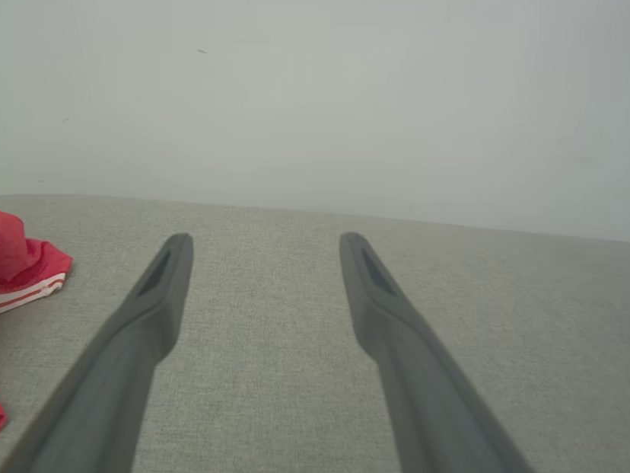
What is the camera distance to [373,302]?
0.08 meters

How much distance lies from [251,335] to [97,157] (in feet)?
1.50

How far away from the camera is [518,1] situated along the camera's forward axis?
517mm

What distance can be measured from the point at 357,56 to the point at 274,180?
0.740 ft

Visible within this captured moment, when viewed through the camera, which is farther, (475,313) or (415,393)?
(475,313)

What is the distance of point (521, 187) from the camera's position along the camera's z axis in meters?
0.67

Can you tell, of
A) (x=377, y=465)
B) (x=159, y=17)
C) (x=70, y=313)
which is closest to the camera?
(x=377, y=465)

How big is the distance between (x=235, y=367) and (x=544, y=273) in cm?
34.6

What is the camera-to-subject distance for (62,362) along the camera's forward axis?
22.9cm

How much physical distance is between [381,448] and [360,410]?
0.02m

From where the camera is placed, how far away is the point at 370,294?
8.2cm

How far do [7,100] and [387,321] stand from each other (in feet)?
2.19

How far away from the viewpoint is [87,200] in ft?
1.38

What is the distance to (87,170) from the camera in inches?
22.25

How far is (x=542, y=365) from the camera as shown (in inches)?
11.79

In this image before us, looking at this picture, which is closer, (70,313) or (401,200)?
(70,313)

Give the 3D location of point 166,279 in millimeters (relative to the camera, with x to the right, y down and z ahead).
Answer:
(-34, 10, 83)

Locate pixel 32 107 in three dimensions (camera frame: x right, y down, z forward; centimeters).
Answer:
(-42.4, -19.3, 50.5)

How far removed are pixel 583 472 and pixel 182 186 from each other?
0.57 m

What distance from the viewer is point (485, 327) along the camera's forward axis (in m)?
0.33

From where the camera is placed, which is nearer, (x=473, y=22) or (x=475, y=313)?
(x=475, y=313)

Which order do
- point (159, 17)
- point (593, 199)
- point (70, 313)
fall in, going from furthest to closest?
point (593, 199)
point (159, 17)
point (70, 313)

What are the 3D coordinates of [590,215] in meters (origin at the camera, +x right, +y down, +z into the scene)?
(0.503, -0.038, 0.720)
